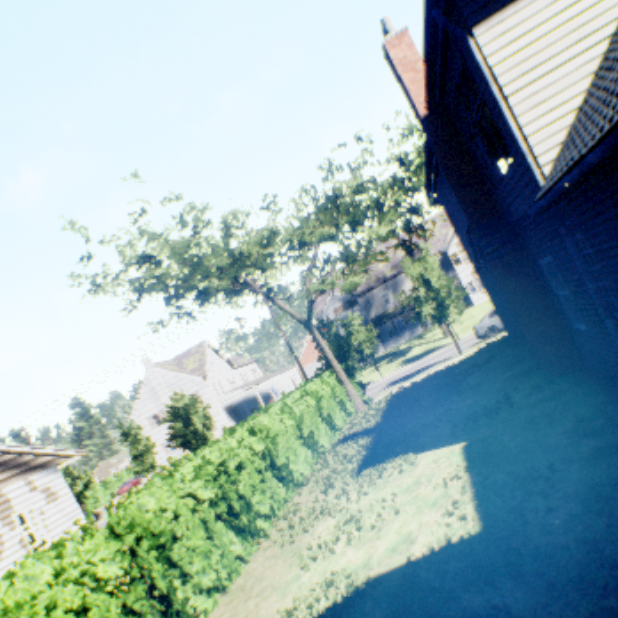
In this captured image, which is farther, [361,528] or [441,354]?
[441,354]

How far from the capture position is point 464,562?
246 inches

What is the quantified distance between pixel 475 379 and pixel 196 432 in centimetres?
2529

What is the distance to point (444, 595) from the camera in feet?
19.3

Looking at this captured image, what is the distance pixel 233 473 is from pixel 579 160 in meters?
9.57

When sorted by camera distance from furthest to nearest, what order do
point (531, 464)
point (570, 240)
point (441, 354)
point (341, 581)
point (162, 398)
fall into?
point (162, 398) → point (441, 354) → point (570, 240) → point (531, 464) → point (341, 581)

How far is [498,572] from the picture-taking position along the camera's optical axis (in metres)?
5.79

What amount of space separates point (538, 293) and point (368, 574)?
7.99m

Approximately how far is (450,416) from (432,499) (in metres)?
5.92

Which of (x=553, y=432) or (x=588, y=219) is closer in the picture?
(x=588, y=219)

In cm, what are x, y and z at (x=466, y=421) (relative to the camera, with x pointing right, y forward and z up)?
(376, 1322, -274)

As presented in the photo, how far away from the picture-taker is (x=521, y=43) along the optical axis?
8.98m

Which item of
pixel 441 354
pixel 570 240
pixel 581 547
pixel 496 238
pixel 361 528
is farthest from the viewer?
pixel 441 354

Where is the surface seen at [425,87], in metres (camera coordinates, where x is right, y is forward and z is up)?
(2.44, 12.46, 4.48)

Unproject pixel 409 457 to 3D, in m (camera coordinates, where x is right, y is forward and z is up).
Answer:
(2.29, 12.52, -3.42)

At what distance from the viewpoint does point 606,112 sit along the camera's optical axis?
19.7 feet

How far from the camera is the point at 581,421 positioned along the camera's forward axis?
869cm

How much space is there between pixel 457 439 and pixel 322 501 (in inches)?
136

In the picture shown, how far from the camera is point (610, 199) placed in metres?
6.87

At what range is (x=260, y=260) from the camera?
109 feet

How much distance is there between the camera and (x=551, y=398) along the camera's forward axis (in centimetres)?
1096

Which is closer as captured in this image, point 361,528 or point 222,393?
point 361,528

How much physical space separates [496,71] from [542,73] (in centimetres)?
67
